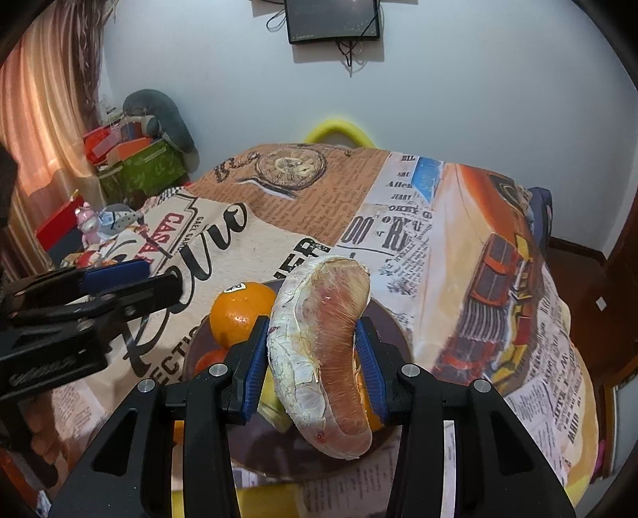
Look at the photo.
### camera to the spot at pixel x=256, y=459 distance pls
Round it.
13 centimetres

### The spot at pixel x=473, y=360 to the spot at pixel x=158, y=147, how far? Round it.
162 centimetres

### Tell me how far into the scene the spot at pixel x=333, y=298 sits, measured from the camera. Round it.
12 centimetres

